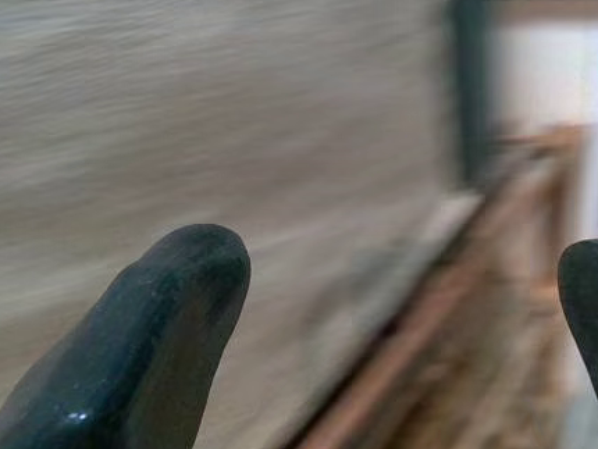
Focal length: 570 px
Of the surface at x=246, y=146 and the surface at x=22, y=192, the one in front from the camera's view is the surface at x=22, y=192.
A string stretched from the surface at x=320, y=288 to the surface at x=136, y=25 would measure 5.6 inches.
Seen from the camera, the surface at x=320, y=288 lies at a depth of 10.5 inches.
The depth of the surface at x=595, y=157 is 20.2 inches.
